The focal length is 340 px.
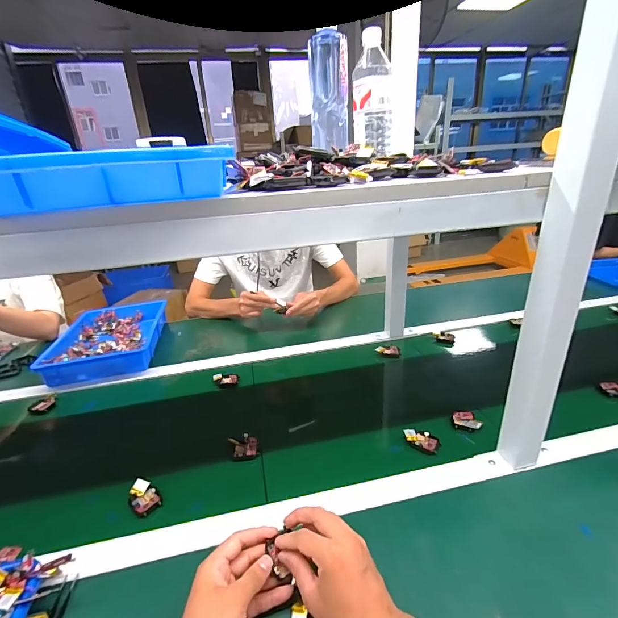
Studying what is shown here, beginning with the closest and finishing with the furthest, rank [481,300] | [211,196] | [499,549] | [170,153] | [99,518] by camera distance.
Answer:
[170,153] < [211,196] < [499,549] < [99,518] < [481,300]

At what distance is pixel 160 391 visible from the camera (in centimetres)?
77.2

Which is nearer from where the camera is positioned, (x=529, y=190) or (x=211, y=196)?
(x=211, y=196)

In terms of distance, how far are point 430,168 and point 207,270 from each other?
87.7 cm

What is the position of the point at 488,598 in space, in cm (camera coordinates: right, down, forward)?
(19.3, 31.2, 36.8)

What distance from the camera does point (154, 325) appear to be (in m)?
0.904

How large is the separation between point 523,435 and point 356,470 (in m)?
0.254

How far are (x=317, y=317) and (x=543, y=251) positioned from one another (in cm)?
80.8

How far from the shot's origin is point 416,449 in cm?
55.4

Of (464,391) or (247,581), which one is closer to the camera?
(247,581)

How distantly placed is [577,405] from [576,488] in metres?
0.258

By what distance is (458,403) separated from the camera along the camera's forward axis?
836mm

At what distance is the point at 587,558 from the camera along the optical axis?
15.49 inches

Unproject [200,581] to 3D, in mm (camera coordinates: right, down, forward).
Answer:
(-106, 267, 334)

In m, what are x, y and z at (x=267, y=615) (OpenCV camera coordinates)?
(-0.044, 0.323, 0.361)

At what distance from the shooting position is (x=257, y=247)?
1.174ft

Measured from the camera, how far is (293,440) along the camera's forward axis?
3.693 ft

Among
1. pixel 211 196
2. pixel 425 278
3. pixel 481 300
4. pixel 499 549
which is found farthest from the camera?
pixel 425 278

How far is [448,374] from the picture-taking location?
0.851 metres

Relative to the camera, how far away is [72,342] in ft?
2.899

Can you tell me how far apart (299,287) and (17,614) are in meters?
1.008

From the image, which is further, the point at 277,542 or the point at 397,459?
the point at 397,459

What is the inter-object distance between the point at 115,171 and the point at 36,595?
45.3cm
